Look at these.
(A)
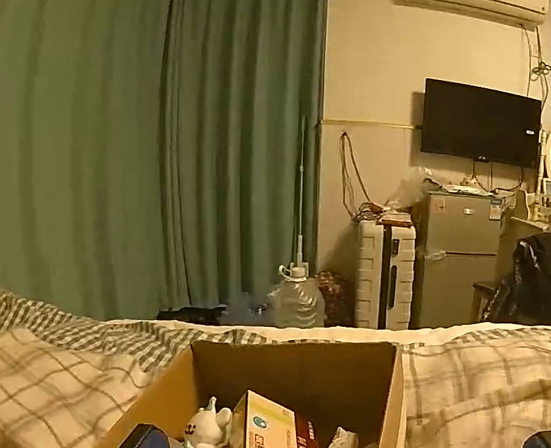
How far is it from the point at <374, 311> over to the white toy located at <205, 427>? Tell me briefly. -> Looks like 179 centimeters.
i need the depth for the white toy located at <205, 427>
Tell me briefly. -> 34 centimeters from the camera.
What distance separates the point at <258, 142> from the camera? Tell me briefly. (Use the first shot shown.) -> The camera is 241 centimeters from the point at <258, 142>.
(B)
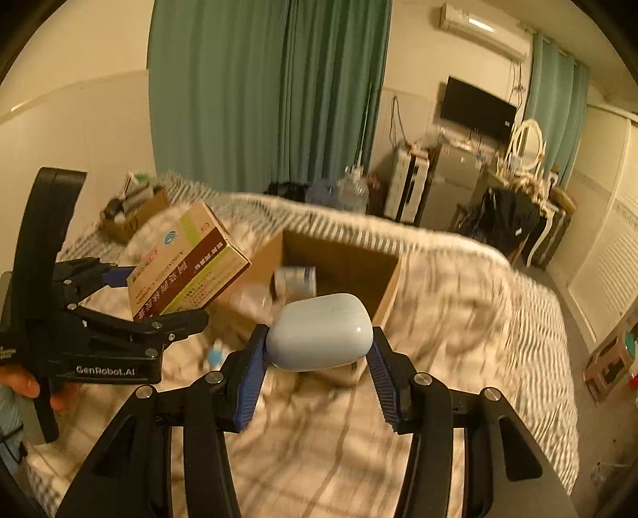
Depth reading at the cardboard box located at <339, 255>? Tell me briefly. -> Somewhere near 41 centimeters.
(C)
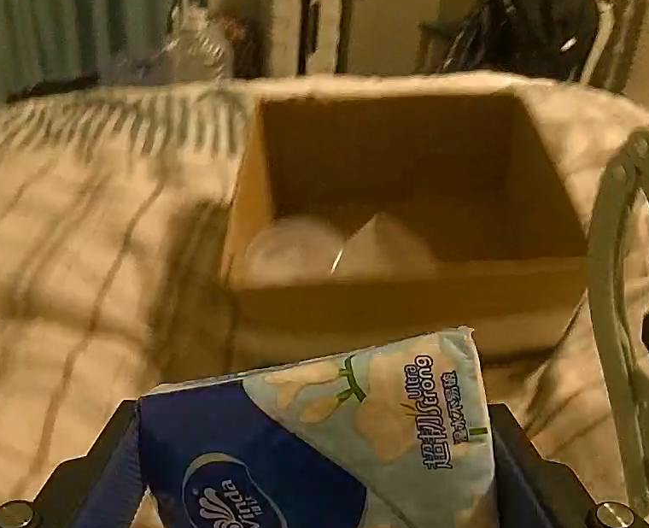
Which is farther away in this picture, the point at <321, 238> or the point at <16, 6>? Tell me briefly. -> I think the point at <16, 6>.
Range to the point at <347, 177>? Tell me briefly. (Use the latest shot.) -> Roughly 45 centimeters.
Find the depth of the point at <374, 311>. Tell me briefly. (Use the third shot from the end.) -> Depth: 202 centimeters.
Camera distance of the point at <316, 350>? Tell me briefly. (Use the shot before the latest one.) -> 10 centimeters.
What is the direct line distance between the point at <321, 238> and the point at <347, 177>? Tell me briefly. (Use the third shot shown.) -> Roughly 13 centimeters.
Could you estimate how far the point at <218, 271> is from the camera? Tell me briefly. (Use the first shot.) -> It's roughly 256 centimeters from the lens.
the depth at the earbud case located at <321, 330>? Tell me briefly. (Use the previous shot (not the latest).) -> The depth is 10 centimeters.
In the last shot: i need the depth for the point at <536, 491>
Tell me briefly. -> Roughly 8 centimeters.
